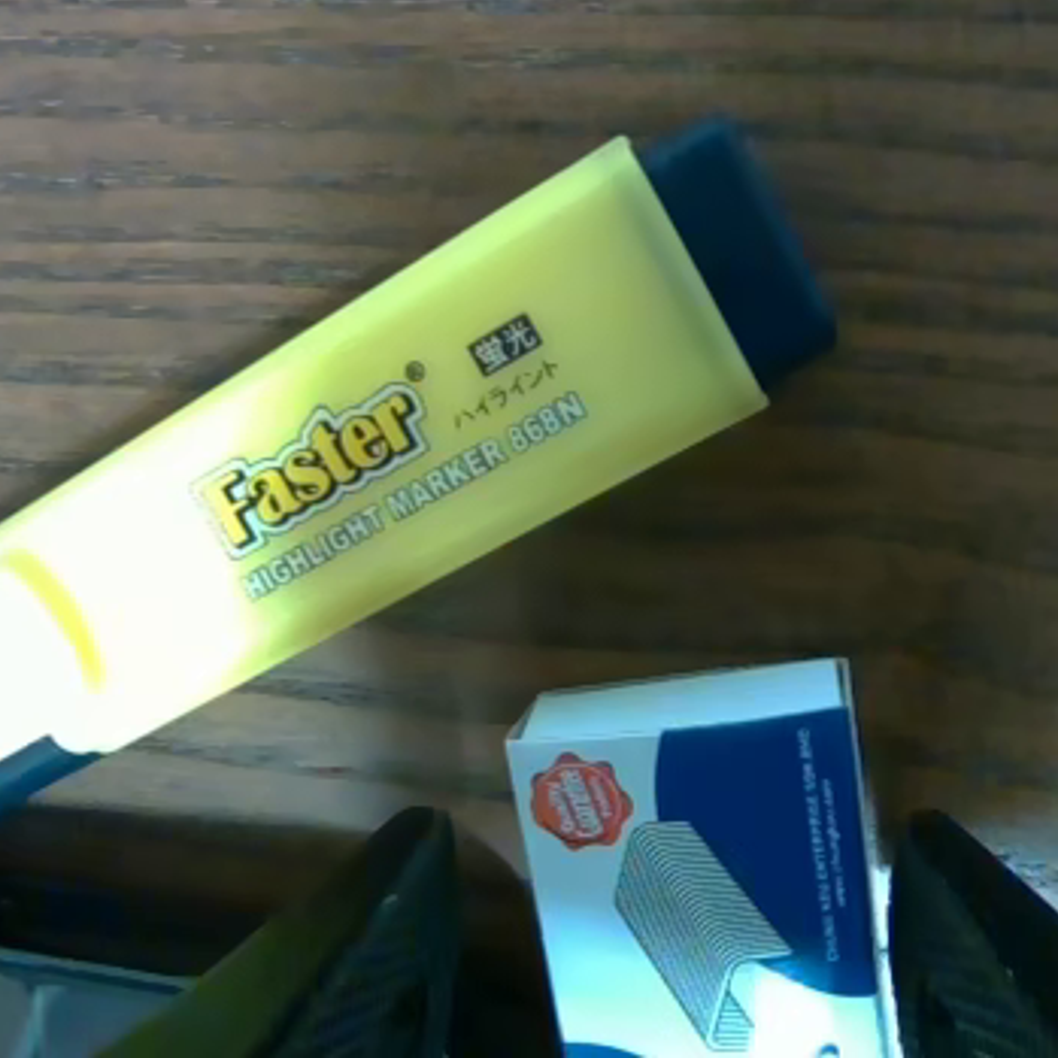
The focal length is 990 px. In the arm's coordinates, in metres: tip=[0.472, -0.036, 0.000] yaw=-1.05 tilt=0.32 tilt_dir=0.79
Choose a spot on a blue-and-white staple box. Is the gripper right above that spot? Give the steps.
Blue-and-white staple box: pixel (695, 850)
Where the gripper would land: (656, 862)
Offset right in the image ≈ 0.004 m
Offset up in the image ≈ 0.006 m
Image right, in the arm's axes = (cos(yaw), sin(yaw)) = (cos(-1.05), sin(-1.05)) = (0.498, -0.867)
Image up, in the arm's axes = (-sin(yaw), cos(yaw)) = (0.867, 0.498)
Move = offset right * image right + offset up * image up = 0.004 * (0.498, -0.867) + 0.006 * (0.867, 0.498) = (0.007, 0.000) m
Goal = tip + move = (0.472, -0.036) + (0.007, 0.000) = (0.479, -0.036) m
Length of the move = sqrt(0.007^2 + 0.000^2) = 0.007 m
Lined up (within 0.02 m)? 0.007 < 0.02, so yes
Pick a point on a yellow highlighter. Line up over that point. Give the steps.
Yellow highlighter: pixel (298, 483)
Where the gripper would land: (656, 862)
Offset right in the image ≈ -0.031 m
Offset up in the image ≈ 0.037 m
Image right, in the arm's axes = (cos(yaw), sin(yaw)) = (cos(-1.05), sin(-1.05)) = (0.498, -0.867)
Image up, in the arm's axes = (-sin(yaw), cos(yaw)) = (0.867, 0.498)
Move = offset right * image right + offset up * image up = -0.031 * (0.498, -0.867) + 0.037 * (0.867, 0.498) = (0.017, 0.045) m
Goal = tip + move = (0.472, -0.036) + (0.017, 0.045) = (0.489, 0.009) m
Length of the move = sqrt(0.017^2 + 0.045^2) = 0.048 m
Lined up before the move (within 0.02 m)? 0.048 >= 0.02, so no
